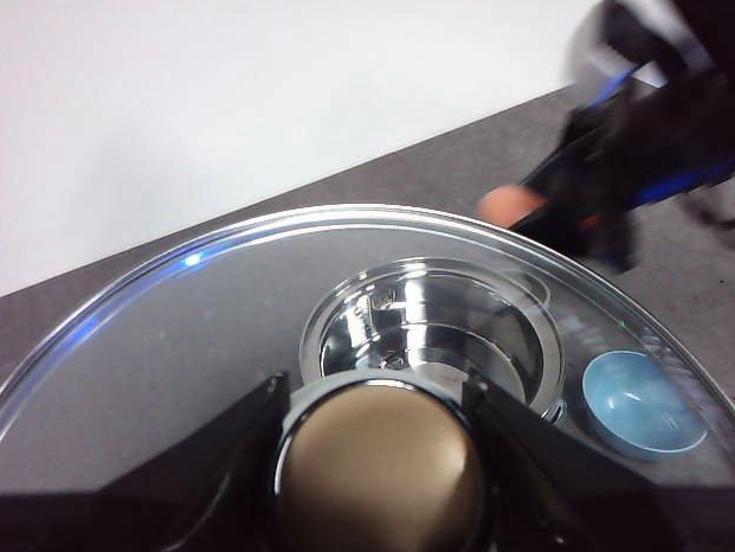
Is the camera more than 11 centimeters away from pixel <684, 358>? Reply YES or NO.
YES
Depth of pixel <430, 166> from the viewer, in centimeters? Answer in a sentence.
Looking through the camera, pixel <430, 166> is about 94.6 centimeters away.
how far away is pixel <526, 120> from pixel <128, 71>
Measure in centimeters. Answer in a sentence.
Between pixel <128, 71> and pixel <526, 120>, the distance is 69.4 centimeters.
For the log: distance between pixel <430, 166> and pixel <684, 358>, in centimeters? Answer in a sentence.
Taking depth into account, pixel <430, 166> and pixel <684, 358> are 80.9 centimeters apart.
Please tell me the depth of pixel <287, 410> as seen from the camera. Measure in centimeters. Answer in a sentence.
The estimated depth of pixel <287, 410> from the camera is 12.3 centimeters.
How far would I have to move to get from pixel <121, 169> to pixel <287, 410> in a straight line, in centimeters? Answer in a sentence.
Pixel <121, 169> and pixel <287, 410> are 76.8 centimeters apart.
